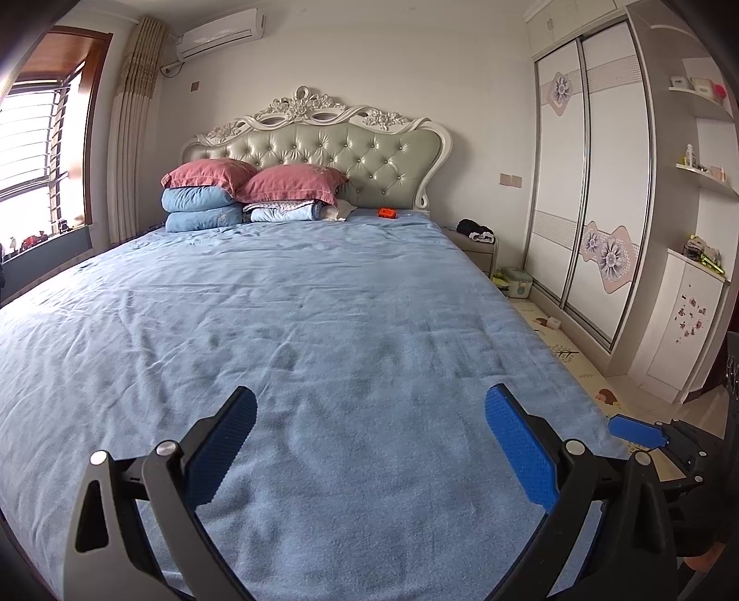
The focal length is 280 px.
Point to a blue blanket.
(323, 323)

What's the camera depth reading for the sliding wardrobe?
1233 mm

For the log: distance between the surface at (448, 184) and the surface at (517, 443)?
2144 mm

